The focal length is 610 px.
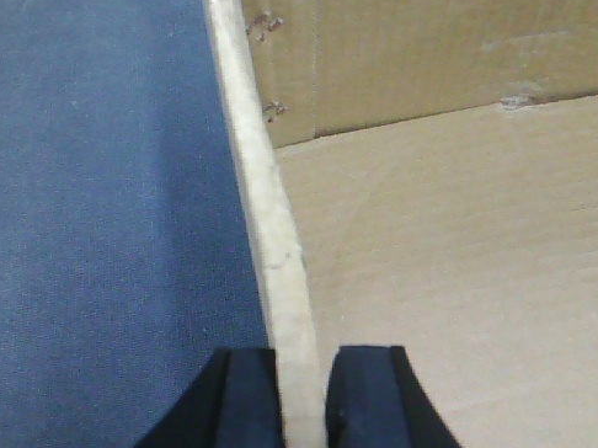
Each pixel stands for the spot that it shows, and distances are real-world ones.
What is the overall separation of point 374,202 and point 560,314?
0.340 ft

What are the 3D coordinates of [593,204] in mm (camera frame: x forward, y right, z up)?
(316, 152, 10)

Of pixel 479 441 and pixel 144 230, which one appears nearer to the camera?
pixel 479 441

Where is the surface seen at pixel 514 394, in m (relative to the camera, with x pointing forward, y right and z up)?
(0.273, 0.096, -0.076)

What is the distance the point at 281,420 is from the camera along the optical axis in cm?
9.0

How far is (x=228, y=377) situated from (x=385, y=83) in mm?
232

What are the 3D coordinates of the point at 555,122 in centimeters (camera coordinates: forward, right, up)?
(33.7, 14.2, 5.6)

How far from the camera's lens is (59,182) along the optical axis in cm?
49.0

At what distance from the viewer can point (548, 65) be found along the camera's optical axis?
314 mm

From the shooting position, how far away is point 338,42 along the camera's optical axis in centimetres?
27.1

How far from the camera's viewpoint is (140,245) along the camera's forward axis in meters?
0.45

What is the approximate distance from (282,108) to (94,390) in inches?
9.03

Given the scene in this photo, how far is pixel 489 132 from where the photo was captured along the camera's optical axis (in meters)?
0.33

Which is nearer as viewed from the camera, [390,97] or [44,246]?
[390,97]

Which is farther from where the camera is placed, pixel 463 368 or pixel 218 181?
pixel 218 181

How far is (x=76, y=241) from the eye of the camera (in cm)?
46.1

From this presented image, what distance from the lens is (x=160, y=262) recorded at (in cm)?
43.9

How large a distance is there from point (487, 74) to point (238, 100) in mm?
230

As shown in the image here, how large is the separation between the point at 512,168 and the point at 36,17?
1.597ft

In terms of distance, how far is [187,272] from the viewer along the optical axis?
42.1 centimetres

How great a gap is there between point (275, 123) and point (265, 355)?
244mm
